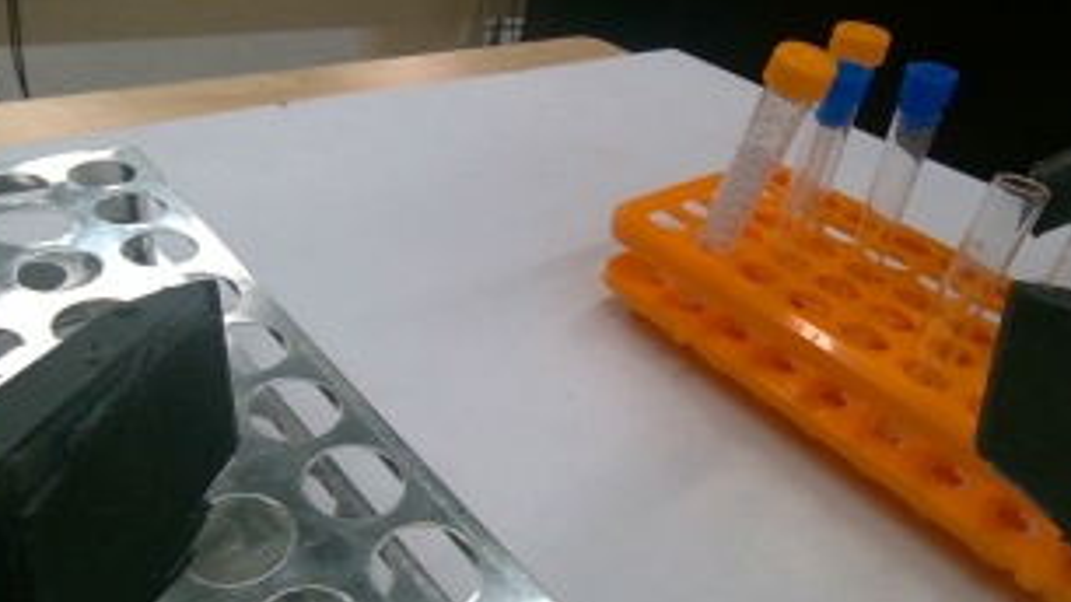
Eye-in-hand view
Q: Looking at the orange cap at (799, 68), how wide is it? Answer in a sentence.
A: I'd put it at 2.0 centimeters.
Q: Quick one: depth of the orange tube rack? Answer in a sentence.
A: Its depth is about 26.5 centimeters.
Q: Depth reading at the orange cap at (799, 68)? Tell me briefly.
A: Looks like 23.9 centimeters.
